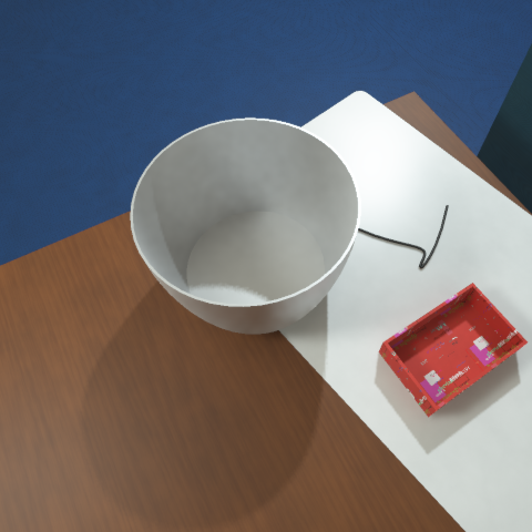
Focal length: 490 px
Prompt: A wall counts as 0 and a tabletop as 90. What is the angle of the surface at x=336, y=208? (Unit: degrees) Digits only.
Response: 11

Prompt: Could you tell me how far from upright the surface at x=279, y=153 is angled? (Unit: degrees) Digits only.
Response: 8

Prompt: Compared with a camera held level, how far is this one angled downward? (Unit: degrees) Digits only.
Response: 61

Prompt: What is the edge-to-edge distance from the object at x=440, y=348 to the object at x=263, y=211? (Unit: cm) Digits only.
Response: 8.4

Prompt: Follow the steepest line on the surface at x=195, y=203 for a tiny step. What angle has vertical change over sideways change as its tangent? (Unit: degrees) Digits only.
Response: 76

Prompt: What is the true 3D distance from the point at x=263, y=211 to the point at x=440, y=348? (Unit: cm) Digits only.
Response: 29.5

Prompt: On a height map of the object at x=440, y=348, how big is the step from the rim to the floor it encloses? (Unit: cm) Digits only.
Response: 3.1

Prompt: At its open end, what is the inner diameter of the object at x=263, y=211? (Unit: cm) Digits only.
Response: 23.3

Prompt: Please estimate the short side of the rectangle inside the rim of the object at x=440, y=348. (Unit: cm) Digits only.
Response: 8.4

